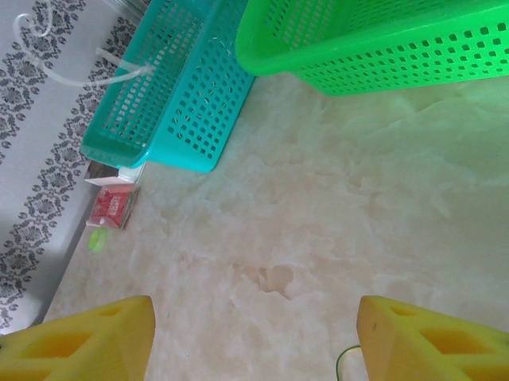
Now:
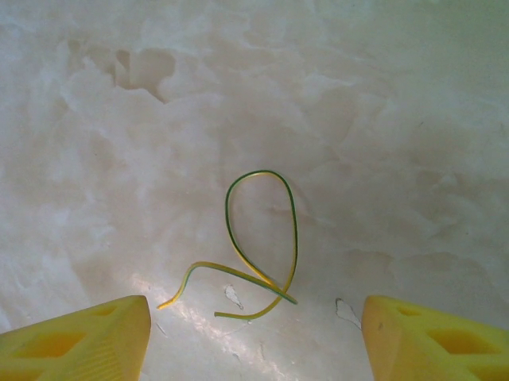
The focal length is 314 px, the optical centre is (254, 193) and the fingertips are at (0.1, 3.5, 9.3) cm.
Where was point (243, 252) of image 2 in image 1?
out of view
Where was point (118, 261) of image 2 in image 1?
out of view
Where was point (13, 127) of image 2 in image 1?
[205, 320]
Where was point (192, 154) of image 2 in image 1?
[310, 335]
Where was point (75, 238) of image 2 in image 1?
out of view
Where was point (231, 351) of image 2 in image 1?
out of view
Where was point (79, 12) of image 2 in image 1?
[238, 246]
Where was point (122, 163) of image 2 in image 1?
[268, 342]
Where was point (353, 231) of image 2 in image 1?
out of view
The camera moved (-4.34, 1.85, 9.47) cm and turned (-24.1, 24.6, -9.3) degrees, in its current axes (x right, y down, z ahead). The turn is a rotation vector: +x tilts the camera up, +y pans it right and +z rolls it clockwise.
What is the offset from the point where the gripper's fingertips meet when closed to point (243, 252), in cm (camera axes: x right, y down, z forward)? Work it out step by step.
Match in image 1: out of view, so can't triangulate
Depth ≈ 14.8 cm
Right of the camera = (x - centre x) * depth / focal length = (243 - 254) * 14.8 / 314 = -0.5 cm
Down from the camera = (y - centre y) * depth / focal length = (252 - 193) * 14.8 / 314 = 2.8 cm
Offset = (right, down, depth) - fingertips = (-0.5, 2.8, 14.8) - (0.1, 3.5, 9.3) = (-0.6, -0.7, 5.5) cm
Is that point where the fingertips would close? no
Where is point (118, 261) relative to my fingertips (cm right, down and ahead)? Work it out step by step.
Match in image 1: out of view, so can't triangulate
Depth ≈ 16.5 cm
Right of the camera = (x - centre x) * depth / focal length = (118 - 254) * 16.5 / 314 = -7.1 cm
Down from the camera = (y - centre y) * depth / focal length = (261 - 193) * 16.5 / 314 = 3.6 cm
Offset = (right, down, depth) - fingertips = (-7.1, 3.6, 16.5) - (0.1, 3.5, 9.3) = (-7.2, 0.1, 7.2) cm
Is that point where the fingertips would close? no
